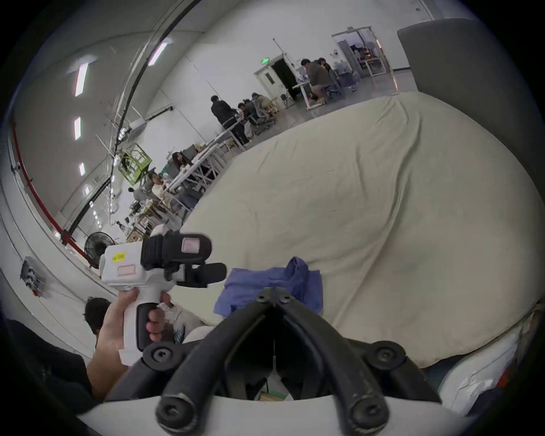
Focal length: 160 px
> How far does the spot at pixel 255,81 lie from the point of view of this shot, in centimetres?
I'd estimate 513 centimetres.
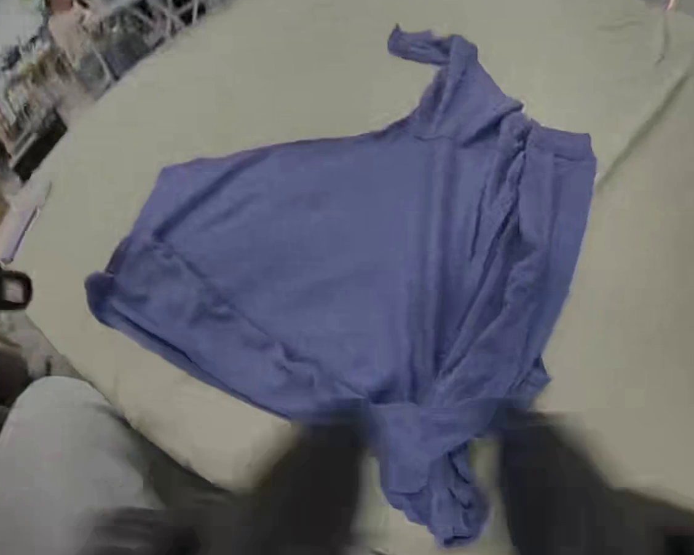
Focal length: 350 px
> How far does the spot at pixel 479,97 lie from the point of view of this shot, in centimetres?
I'd estimate 42 centimetres.
